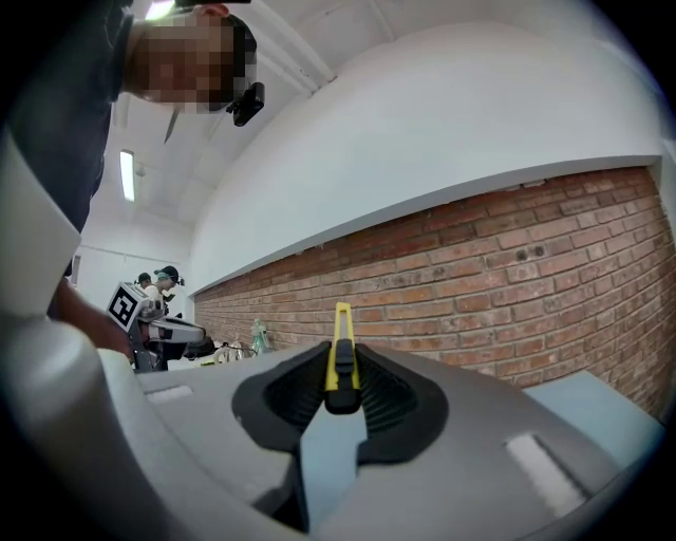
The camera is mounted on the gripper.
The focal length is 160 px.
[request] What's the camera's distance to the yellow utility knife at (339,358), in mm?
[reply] 97
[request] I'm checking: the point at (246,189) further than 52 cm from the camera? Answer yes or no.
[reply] Yes
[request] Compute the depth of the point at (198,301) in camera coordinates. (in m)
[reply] 2.374
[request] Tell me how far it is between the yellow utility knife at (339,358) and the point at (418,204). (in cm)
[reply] 50.5
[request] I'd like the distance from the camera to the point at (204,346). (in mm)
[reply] 1026
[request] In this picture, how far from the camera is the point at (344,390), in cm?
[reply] 8.5
